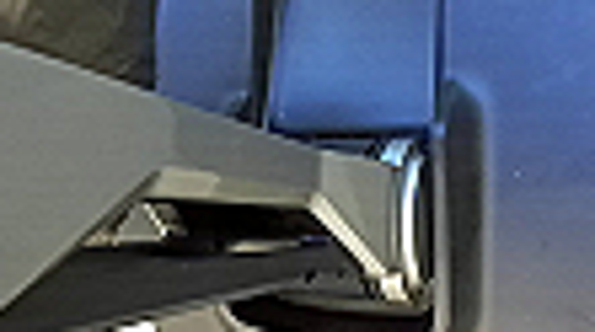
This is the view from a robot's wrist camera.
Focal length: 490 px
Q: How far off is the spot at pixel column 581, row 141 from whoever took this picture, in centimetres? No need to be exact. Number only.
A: 34
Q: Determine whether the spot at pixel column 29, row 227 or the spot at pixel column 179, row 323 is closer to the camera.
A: spot at pixel column 29, row 227
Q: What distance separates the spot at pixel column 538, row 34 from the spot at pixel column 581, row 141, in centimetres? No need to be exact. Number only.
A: 9
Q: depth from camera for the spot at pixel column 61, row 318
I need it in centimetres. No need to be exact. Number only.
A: 15
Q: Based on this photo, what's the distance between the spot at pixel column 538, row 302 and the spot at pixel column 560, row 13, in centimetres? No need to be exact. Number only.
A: 22
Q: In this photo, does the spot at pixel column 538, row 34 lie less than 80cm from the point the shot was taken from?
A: yep
